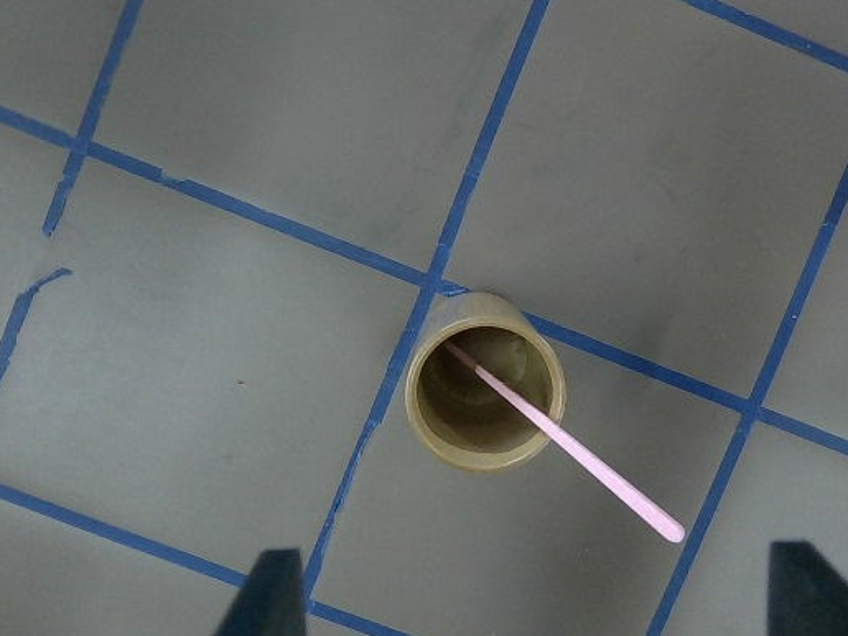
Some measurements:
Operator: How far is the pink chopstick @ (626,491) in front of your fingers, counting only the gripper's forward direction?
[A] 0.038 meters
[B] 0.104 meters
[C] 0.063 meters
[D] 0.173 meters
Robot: D
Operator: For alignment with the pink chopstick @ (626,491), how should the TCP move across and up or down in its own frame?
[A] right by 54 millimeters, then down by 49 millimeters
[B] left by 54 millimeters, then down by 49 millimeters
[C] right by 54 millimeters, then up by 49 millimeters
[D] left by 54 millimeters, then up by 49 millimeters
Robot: A
